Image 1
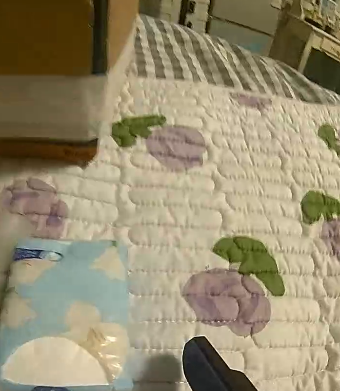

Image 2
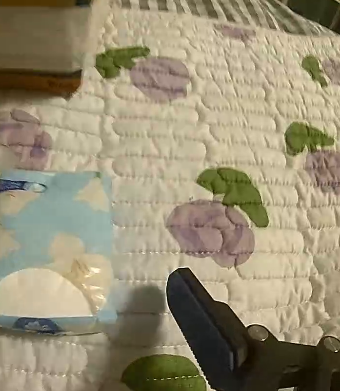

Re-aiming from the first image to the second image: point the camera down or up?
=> down
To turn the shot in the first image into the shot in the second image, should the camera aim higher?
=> no
